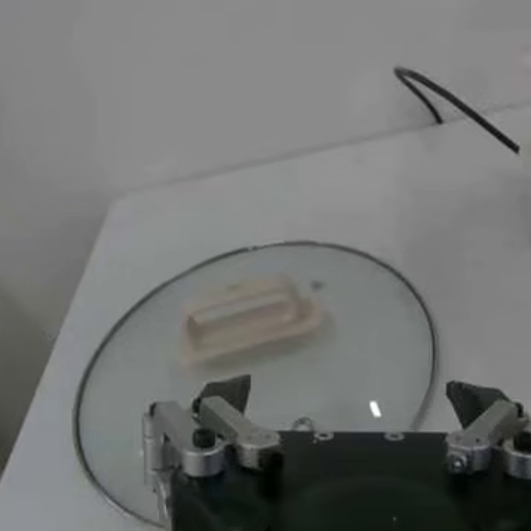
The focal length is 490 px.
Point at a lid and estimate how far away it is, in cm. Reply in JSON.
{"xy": [300, 315], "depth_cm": 36.3}
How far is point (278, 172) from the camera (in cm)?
62.9
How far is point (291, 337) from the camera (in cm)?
38.9
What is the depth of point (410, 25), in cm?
59.5
